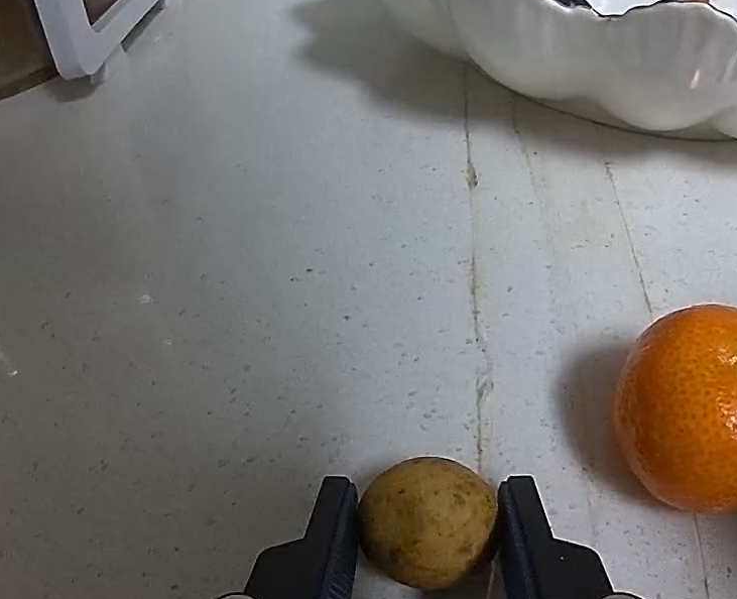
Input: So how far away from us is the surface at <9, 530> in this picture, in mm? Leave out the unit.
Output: 129
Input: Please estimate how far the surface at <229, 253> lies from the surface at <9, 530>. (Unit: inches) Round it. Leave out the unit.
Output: 4
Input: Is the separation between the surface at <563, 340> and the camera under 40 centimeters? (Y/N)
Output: Y
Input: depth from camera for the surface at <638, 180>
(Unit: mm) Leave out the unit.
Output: 199
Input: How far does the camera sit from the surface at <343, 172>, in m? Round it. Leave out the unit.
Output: 0.21
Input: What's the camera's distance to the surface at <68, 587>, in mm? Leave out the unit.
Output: 119
